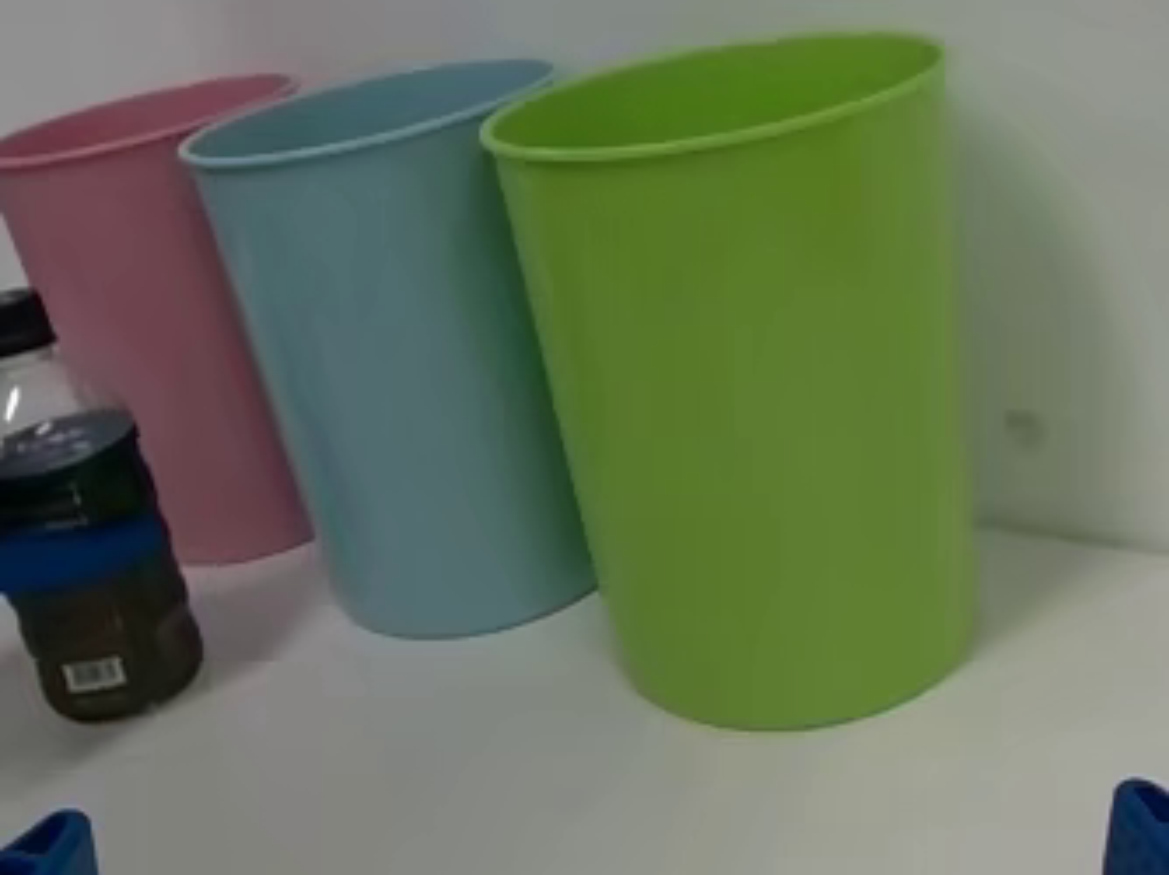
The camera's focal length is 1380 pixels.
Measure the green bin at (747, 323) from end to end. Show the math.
Actual span ≈ 26.6 cm
Edges: (706, 50), (795, 726)
Apparent span = √((795 - 706)² + (726 - 50)²) = 682 px
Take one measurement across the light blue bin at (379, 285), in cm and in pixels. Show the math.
Actual span ≈ 25.8 cm
Edges: (364, 82), (410, 636)
Apparent span = √((410 - 364)² + (636 - 82)²) = 556 px
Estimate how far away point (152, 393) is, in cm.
67.4
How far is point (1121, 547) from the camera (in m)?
0.58
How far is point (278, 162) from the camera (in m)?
0.51
